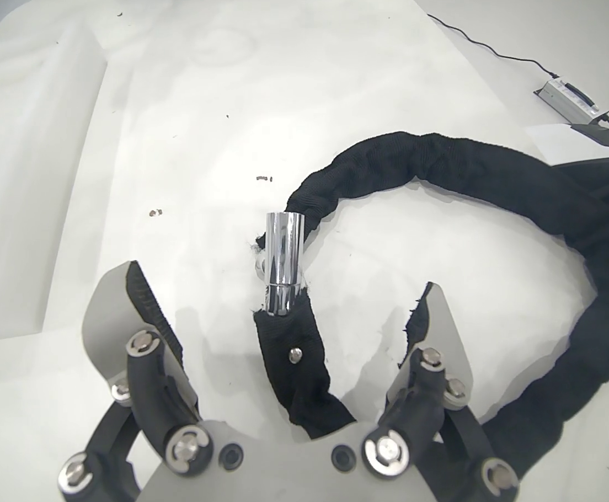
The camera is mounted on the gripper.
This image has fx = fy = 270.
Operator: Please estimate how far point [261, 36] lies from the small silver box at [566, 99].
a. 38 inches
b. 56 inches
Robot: b
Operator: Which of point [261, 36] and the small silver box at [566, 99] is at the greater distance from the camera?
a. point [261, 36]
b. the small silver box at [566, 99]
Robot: b
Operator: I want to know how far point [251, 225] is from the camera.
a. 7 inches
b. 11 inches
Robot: a
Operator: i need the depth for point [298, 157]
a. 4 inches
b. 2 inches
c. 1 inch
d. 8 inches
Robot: d
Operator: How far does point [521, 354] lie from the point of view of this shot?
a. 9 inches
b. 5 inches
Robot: b
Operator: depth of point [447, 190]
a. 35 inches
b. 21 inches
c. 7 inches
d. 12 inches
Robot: c
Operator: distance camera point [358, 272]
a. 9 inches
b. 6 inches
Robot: b
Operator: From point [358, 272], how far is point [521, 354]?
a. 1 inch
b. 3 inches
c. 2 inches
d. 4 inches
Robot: d
